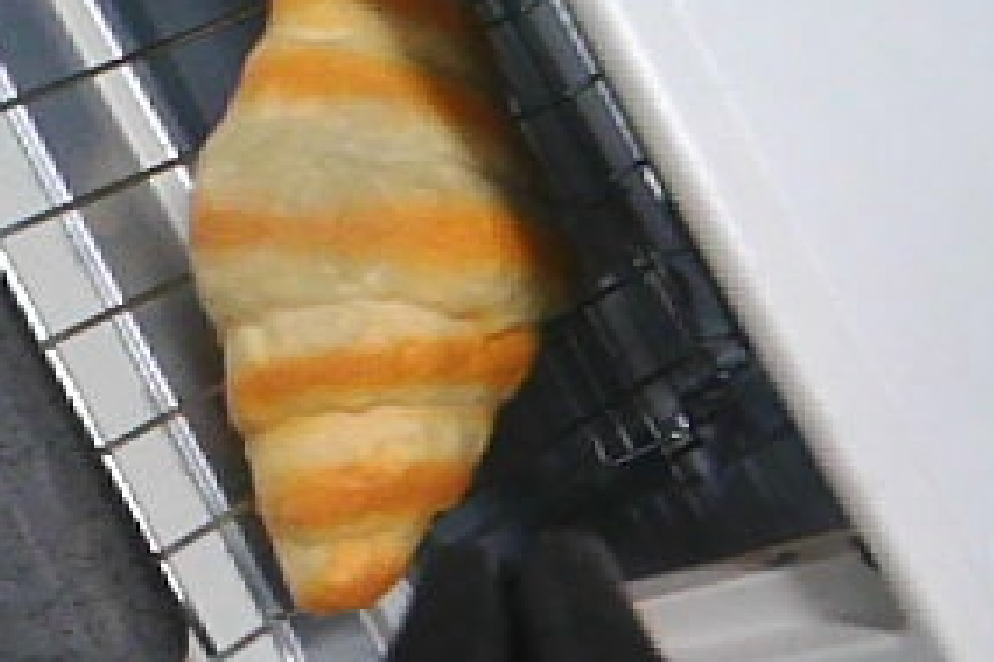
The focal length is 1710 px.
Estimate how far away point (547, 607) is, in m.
0.101
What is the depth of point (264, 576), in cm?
37.5
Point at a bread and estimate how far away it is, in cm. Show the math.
Position in the image: (376, 253)
Opposite edges: (202, 284), (534, 185)
Span in the image = sqrt((534 - 202)**2 + (284 - 185)**2) = 346 px
Real span ~ 7.0 cm
Distance = focal length * real span / span in the image = 1710 * 7.0 / 346 = 34.6 cm
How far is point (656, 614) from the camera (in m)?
0.318
